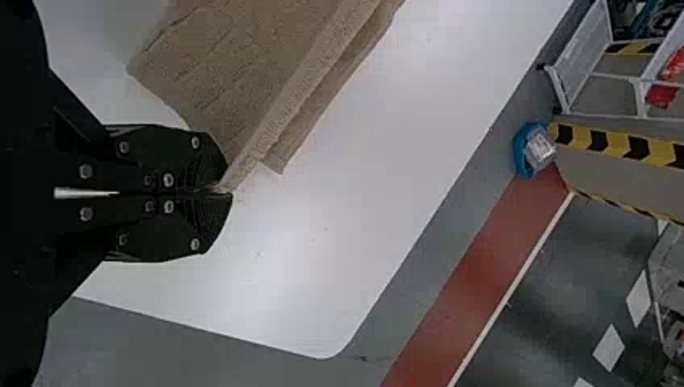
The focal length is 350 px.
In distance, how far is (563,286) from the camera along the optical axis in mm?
3486

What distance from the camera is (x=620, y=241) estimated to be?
408.6 centimetres

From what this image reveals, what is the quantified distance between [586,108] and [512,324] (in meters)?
1.904

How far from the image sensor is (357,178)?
1.382 ft

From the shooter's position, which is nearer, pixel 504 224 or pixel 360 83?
pixel 360 83

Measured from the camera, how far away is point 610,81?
2.119 metres

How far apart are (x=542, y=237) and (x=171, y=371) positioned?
2.714 metres

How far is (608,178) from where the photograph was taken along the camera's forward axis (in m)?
2.250

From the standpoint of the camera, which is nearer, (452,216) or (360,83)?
(360,83)

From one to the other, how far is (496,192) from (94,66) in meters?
2.218

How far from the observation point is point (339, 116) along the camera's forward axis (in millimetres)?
379

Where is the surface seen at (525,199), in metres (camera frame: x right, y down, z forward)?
(1.233, 0.049, 2.417)

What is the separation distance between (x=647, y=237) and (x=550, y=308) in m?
2.510

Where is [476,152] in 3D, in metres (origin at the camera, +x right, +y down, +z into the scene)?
(0.714, -0.219, 1.928)

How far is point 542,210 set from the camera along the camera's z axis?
104.12 inches

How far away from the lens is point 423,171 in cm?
48.4

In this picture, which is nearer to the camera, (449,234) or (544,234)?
(449,234)

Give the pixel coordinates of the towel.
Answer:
(242, 73)
